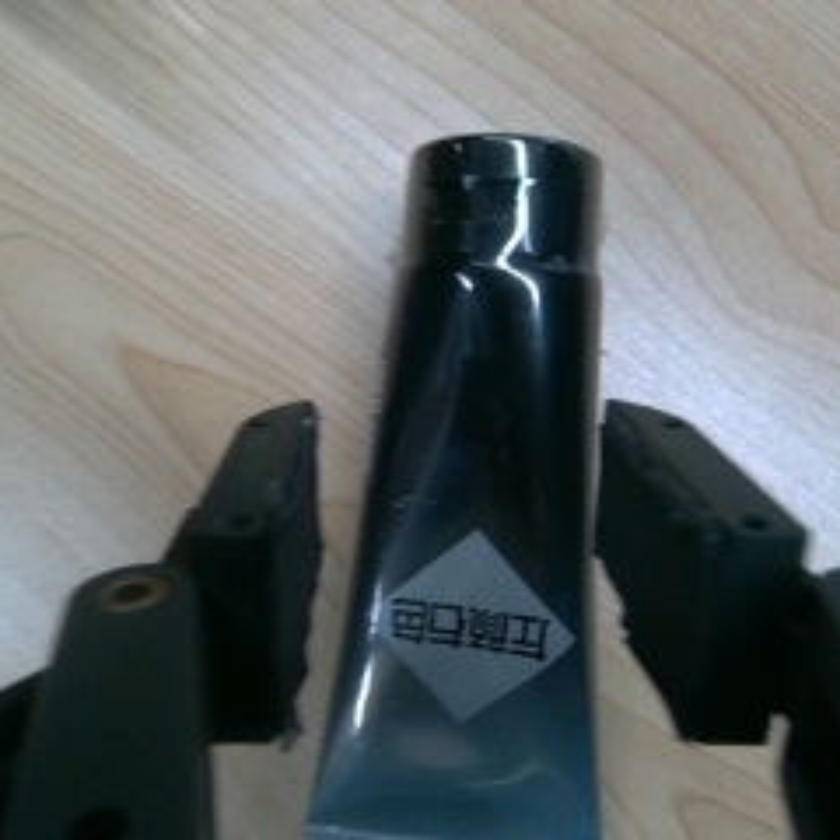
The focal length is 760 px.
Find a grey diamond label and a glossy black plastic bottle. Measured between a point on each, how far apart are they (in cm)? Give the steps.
Grey diamond label: pixel (474, 635), depth ≈ 12.1 cm
Glossy black plastic bottle: pixel (460, 754), depth ≈ 11.9 cm
Gap in the image plane ≈ 1.8 cm
Depth gap = 12.1 - 11.9 = 0.2 cm
Straight-line distance = √(gap in the image plane² + depth gap²) = √(1.8² + 0.2²) = 1.8 cm
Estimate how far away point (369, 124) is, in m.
0.175
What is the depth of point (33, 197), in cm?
17.8
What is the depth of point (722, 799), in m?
0.161
